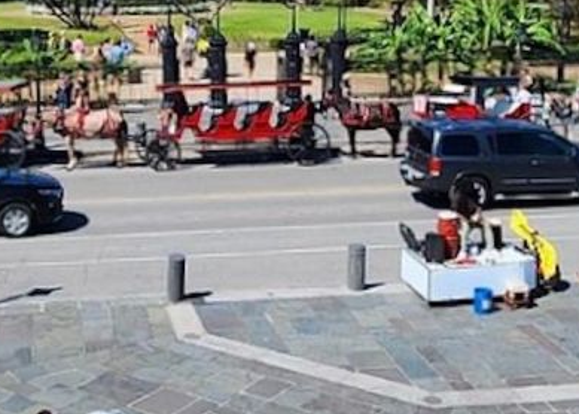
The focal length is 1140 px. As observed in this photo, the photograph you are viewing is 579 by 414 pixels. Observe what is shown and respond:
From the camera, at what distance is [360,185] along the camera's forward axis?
76.5 feet

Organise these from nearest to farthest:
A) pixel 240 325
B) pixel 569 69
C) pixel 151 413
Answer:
pixel 151 413 < pixel 240 325 < pixel 569 69

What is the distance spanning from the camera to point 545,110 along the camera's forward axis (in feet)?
97.0

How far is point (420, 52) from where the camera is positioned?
117 feet

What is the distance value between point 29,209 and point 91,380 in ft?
22.9

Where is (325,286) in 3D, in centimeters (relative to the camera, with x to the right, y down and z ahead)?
(50, 110, 1599)

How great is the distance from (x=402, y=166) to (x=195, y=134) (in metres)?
5.32

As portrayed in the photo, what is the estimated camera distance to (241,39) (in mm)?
58351

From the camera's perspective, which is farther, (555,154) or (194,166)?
(194,166)

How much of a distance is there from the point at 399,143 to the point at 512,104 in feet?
9.78

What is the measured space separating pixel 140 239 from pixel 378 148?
33.9 ft

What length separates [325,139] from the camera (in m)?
27.2

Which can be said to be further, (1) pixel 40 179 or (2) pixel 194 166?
(2) pixel 194 166

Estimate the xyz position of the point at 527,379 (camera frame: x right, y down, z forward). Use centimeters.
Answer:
(257, 184, 1244)

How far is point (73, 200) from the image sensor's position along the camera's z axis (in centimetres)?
2192

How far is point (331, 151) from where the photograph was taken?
26.9 metres

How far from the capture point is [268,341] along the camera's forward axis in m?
13.6

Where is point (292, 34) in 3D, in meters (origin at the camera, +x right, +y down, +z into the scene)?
(0.10, -5.49, 36.13)

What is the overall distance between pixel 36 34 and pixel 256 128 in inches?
1368

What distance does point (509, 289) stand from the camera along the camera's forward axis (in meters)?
14.8

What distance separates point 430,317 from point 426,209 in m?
6.80

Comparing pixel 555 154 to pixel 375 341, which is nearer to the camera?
pixel 375 341

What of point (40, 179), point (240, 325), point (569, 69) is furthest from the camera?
point (569, 69)
